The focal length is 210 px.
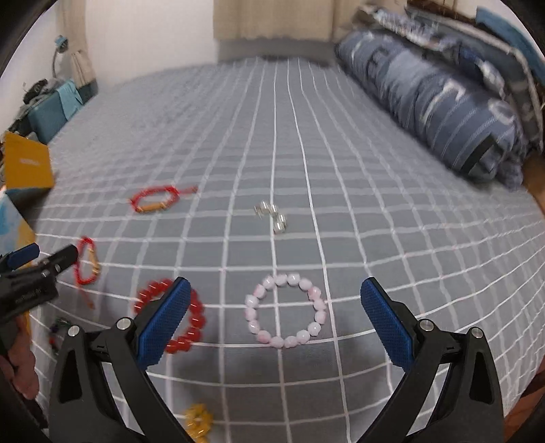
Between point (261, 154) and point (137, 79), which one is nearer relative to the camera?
point (261, 154)

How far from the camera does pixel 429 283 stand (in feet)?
0.61

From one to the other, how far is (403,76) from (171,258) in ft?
2.19

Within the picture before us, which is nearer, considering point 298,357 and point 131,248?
point 298,357

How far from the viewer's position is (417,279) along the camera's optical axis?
0.627 feet

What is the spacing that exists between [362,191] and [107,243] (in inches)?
14.05

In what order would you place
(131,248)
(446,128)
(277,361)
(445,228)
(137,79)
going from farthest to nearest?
1. (137,79)
2. (446,128)
3. (445,228)
4. (131,248)
5. (277,361)

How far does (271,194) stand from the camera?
272 mm

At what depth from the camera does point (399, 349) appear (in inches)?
2.42

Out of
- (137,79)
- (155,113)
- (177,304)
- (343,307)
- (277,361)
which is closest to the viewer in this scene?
(177,304)

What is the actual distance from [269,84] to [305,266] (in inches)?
27.53

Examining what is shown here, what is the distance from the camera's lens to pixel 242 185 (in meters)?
0.28

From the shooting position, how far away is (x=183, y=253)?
0.21 m

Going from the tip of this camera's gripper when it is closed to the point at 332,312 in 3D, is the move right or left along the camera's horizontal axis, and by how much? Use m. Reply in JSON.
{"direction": "right", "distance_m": 0.049}

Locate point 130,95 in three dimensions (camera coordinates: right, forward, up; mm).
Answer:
(-669, 640, 569)

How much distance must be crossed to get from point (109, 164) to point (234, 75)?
2.043 feet

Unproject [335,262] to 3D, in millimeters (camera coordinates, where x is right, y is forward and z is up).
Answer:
(59, 209, -42)

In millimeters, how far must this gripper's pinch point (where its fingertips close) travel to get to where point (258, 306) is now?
66

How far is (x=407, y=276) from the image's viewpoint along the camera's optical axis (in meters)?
0.19

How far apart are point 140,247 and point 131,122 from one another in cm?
53.3

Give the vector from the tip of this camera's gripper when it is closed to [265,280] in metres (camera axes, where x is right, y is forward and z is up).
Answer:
(-0.013, 0.065, -0.019)

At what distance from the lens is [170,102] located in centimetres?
56.9

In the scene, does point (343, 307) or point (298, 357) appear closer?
point (298, 357)

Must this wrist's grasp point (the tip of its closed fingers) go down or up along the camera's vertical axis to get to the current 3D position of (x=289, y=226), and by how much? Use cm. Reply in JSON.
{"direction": "up", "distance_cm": 3.2}

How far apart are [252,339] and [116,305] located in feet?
0.49

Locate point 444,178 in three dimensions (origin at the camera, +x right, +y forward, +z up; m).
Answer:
(0.338, 0.321, 0.089)

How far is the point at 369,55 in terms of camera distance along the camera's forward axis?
0.51m
